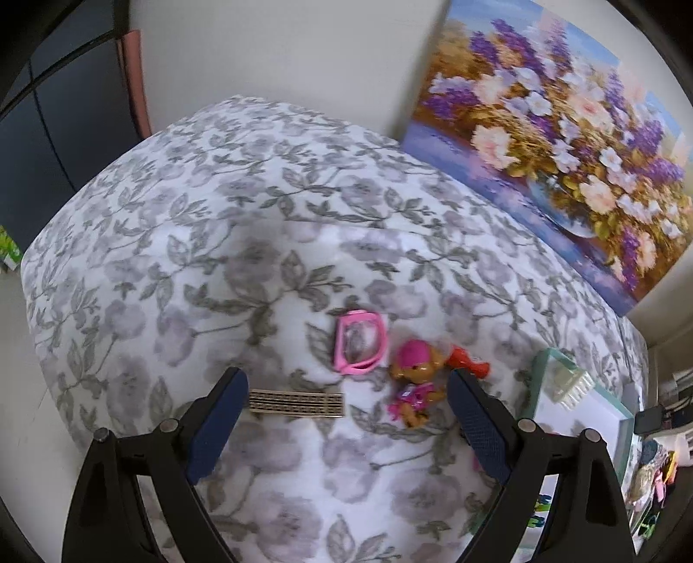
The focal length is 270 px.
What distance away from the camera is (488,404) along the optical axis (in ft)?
0.263

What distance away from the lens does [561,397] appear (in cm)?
21.6

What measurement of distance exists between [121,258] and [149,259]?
0.054m

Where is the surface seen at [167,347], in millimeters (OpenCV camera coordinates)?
(-179, 50, 221)

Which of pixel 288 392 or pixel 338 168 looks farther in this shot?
pixel 338 168

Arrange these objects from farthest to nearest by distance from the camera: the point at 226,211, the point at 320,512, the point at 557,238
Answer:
1. the point at 557,238
2. the point at 226,211
3. the point at 320,512

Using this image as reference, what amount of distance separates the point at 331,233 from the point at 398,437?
228mm

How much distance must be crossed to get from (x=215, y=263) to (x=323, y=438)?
21.6 cm

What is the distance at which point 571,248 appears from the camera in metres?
0.351

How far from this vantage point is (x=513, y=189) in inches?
14.31

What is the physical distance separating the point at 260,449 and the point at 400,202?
350 millimetres

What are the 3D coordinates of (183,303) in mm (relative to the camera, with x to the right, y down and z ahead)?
(-172, 6, 245)

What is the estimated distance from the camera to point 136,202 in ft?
1.004

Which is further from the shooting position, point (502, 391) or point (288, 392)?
point (502, 391)

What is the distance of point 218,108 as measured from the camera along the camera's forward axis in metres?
0.477

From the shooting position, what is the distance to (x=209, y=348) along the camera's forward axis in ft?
0.749

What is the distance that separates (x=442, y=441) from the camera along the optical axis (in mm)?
215

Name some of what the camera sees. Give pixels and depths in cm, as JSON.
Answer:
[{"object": "toy dog", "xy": [414, 381], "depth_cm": 22.1}, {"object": "pink watch", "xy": [358, 342], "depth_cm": 25.4}, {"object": "bed", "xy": [217, 217], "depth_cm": 30.6}]
